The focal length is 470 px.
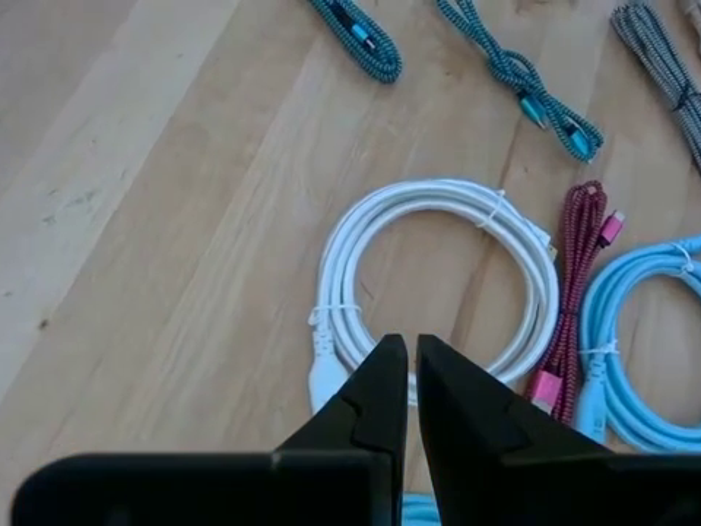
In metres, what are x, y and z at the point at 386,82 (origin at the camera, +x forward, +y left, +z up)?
(0.288, -0.022, 0.110)

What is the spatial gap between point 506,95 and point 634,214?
12.1cm

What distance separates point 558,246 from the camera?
11.61 inches

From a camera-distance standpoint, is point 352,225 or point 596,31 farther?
point 596,31

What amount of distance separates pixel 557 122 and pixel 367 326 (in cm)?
18.6

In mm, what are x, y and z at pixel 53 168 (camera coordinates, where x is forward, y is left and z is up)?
(233, 145, 46)

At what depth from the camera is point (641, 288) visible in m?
0.31

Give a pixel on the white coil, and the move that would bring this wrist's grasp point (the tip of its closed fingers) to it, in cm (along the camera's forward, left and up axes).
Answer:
(437, 292), offset (16.0, -3.6, 0.3)

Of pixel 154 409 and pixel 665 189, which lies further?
pixel 665 189

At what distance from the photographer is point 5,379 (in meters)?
0.21

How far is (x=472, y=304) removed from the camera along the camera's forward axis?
0.27 metres

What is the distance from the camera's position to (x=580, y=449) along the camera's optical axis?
0.06 metres

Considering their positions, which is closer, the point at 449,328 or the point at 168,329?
the point at 168,329

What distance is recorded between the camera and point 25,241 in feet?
0.73

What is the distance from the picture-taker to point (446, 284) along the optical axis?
0.27 metres

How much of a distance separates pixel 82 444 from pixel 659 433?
1.001 ft

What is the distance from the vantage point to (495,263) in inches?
11.11

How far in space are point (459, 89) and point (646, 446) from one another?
24.6 cm
